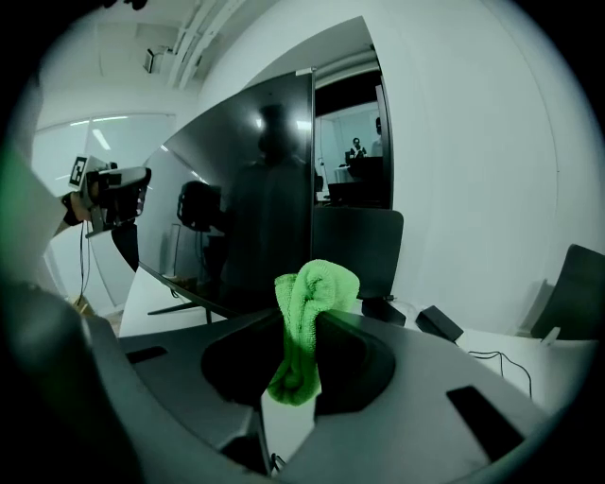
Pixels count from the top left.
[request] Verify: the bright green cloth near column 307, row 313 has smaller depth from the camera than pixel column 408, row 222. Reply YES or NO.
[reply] YES
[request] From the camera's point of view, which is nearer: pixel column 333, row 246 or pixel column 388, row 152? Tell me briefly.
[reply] Going with pixel column 333, row 246.
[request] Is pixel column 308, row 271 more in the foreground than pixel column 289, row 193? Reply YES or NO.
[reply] YES
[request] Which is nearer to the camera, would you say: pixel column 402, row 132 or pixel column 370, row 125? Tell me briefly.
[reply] Pixel column 402, row 132, it seems.
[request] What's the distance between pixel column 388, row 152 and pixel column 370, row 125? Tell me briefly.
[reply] I get 19.9cm.
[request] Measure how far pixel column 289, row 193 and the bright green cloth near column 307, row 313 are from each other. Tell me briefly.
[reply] Estimated: 12.1cm.
